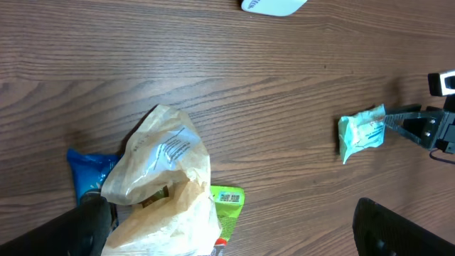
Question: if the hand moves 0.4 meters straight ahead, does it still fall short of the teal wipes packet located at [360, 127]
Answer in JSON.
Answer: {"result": false}

